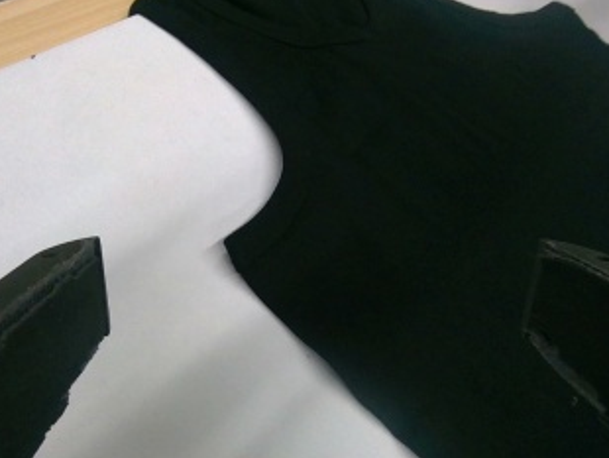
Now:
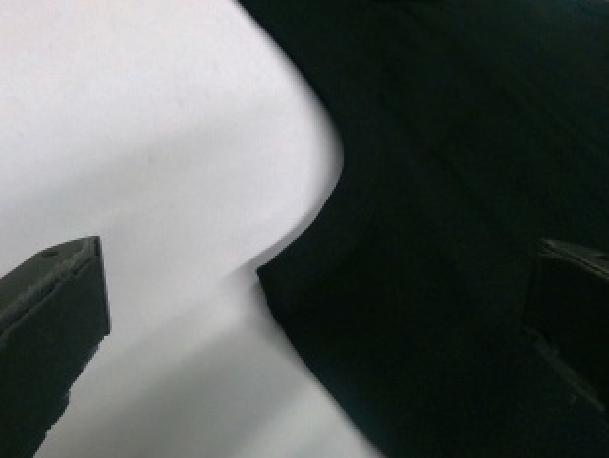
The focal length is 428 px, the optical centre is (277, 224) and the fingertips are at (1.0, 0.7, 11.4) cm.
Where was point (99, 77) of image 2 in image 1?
[117, 132]
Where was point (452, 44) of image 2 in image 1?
[371, 72]
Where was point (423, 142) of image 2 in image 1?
[344, 146]
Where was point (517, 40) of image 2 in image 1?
[428, 59]
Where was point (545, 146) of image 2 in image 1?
[445, 138]
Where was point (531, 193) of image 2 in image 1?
[431, 175]
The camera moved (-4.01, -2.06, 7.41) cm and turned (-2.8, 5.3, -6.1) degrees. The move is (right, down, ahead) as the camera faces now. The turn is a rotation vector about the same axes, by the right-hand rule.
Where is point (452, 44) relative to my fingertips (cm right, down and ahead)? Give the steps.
Match in image 1: (371, 72)
Lens distortion: small
Without the rotation = (371, 72) rotated by (2.8, -5.3, 6.1) degrees = (348, 60)
Parallax in x = 348 - 452 = -104 px
Pixels from centre = 348 - 277 = 71 px
Depth = (focal length · move right - pixels from centre · move ahead) / parallax = (428 · (-4.01) - 71 · 7.41) / (-104) = (-1716.28 - 526.11) / (-104) = -2242.39 / (-104) = 21.6 cm
Right of the camera = (x - centre x) · depth / focal length = (452 - 277) · 21.6 / 428 = 8.8 cm
Down from the camera = (y - centre y) · depth / focal length = (44 - 224) · 21.6 / 428 = -9.1 cm
Offset = (right, down, depth) - fingertips = (8.8, -9.1, 21.6) - (1.0, 0.7, 11.4) = (7.8, -9.8, 10.2) cm
If I closed now, would that point be between the fingertips? no
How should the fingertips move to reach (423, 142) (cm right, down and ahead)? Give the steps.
Match in image 1: (344, 146)
Lens distortion: small
Without the rotation = (344, 146) rotated by (2.8, -5.3, 6.1) degrees = (313, 131)
Parallax in x = 313 - 423 = -110 px
Pixels from centre = 313 - 277 = 36 px
Depth = (focal length · move right - pixels from centre · move ahead) / parallax = (428 · (-4.01) - 36 · 7.41) / (-110) = (-1716.28 - 266.76) / (-110) = -1983.04 / (-110) = 18.0 cm
Right of the camera = (x - centre x) · depth / focal length = (423 - 277) · 18.0 / 428 = 6.1 cm
Down from the camera = (y - centre y) · depth / focal length = (142 - 224) · 18.0 / 428 = -3.4 cm
Offset = (right, down, depth) - fingertips = (6.1, -3.4, 18.0) - (1.0, 0.7, 11.4) = (5.1, -4.1, 6.6) cm
If I closed now, would that point be between the fingertips? no
